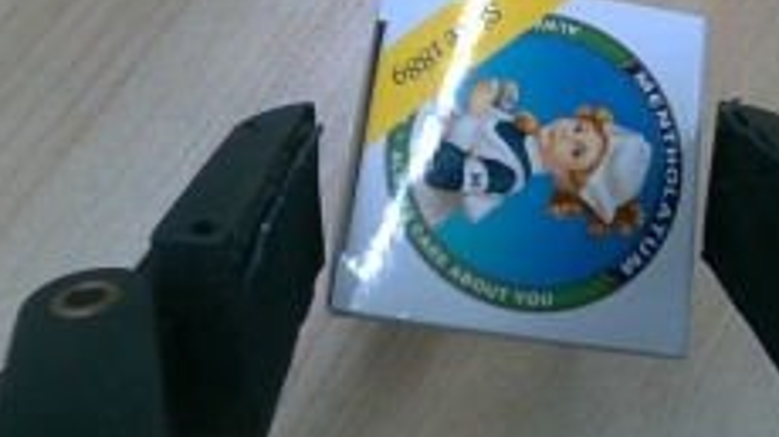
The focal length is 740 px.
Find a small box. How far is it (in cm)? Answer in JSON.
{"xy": [519, 235], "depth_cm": 9.7}
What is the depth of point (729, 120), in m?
0.093
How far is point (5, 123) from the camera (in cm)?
15.2
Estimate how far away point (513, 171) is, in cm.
9.9
